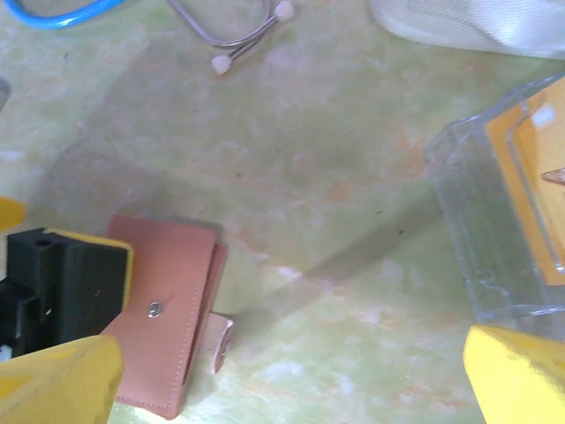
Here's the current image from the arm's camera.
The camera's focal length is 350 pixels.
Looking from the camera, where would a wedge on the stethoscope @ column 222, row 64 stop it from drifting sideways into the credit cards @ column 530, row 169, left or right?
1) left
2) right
2) right
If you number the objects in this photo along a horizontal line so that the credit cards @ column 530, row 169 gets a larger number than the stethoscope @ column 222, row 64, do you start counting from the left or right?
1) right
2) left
2) left
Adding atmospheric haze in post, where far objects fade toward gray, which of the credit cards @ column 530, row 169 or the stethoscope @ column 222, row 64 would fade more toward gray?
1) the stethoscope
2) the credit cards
1) the stethoscope
